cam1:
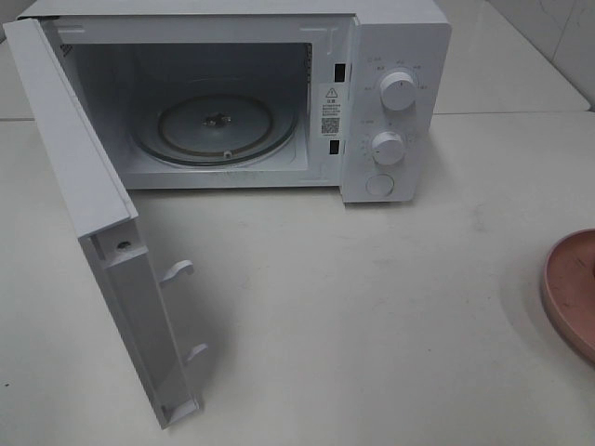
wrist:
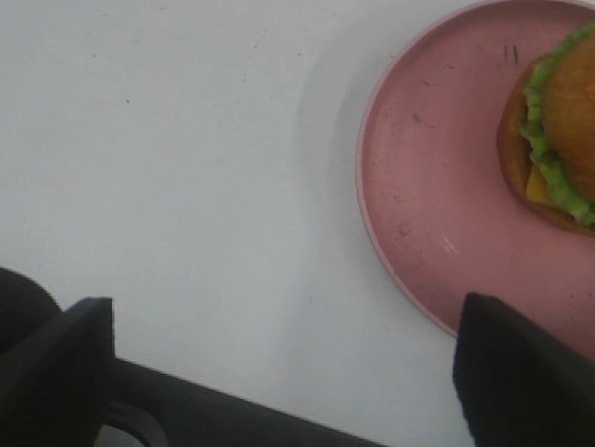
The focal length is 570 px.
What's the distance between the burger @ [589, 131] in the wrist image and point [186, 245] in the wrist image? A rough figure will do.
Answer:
The real-world distance between the burger @ [589, 131] in the wrist image and point [186, 245] in the wrist image is approximately 20 centimeters.
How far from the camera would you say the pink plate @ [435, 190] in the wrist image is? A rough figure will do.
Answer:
From the lens, the pink plate @ [435, 190] in the wrist image is about 33 centimeters away.
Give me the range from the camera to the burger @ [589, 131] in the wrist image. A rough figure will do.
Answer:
The burger @ [589, 131] in the wrist image is at a depth of 25 centimeters.
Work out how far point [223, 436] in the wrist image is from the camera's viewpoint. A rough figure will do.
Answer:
The z-distance from the camera to point [223, 436] in the wrist image is 30 centimeters.
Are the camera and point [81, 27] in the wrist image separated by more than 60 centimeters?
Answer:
no
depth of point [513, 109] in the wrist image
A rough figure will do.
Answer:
Relative to the camera, point [513, 109] in the wrist image sits at a depth of 30 centimeters.
